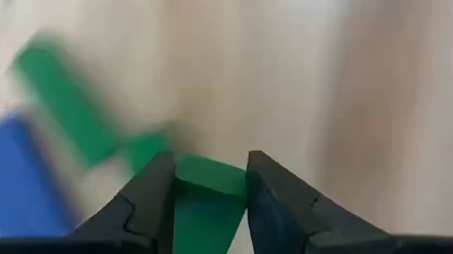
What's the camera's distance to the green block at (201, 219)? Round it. about 4 inches
